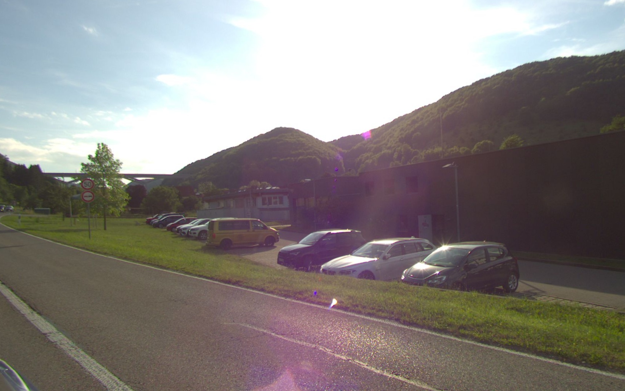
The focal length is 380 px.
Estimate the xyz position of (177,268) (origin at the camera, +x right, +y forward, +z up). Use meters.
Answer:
(-3.37, 9.62, -1.78)

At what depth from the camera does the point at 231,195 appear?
70533mm

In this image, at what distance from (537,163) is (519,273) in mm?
10765

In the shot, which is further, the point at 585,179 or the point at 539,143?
the point at 539,143

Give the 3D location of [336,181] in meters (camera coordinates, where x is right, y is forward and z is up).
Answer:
(2.36, 36.77, 1.30)

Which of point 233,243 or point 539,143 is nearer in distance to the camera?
point 539,143

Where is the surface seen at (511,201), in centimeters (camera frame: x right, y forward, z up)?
(1123, 2083, -36)

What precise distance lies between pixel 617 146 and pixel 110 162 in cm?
3822

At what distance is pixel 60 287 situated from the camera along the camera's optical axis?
738cm

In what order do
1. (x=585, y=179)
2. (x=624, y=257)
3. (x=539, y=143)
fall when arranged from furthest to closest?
1. (x=539, y=143)
2. (x=585, y=179)
3. (x=624, y=257)

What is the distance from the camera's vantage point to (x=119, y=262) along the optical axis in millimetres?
11069

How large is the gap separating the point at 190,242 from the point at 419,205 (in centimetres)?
1769

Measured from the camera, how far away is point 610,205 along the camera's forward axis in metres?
16.7

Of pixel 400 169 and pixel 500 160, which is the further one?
pixel 400 169

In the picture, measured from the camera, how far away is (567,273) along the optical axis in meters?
13.9

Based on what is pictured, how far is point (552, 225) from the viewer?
18920 mm

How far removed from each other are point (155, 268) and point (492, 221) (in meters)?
18.9

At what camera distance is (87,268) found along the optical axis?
32.3ft

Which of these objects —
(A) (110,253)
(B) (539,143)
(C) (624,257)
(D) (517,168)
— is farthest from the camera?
(D) (517,168)

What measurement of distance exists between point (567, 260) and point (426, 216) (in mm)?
10179

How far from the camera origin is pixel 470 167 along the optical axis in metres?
23.1

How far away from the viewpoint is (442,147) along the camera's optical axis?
39.2 meters

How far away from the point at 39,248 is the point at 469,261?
15899 millimetres
